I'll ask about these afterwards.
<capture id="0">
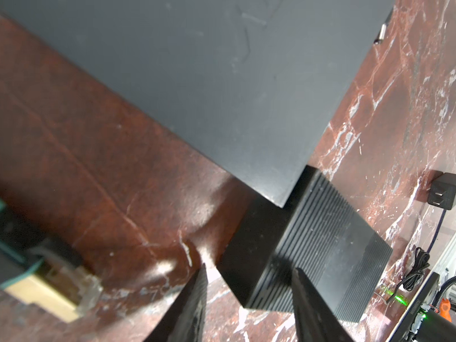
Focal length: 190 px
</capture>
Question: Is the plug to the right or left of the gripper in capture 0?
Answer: Right

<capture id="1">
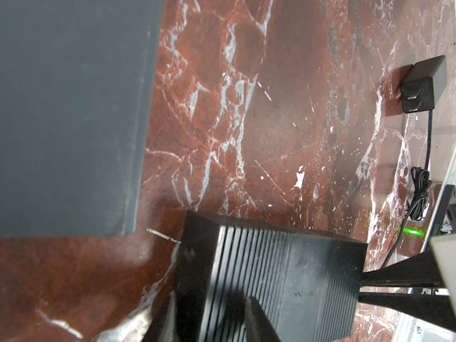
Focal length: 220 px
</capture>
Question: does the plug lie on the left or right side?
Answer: Right

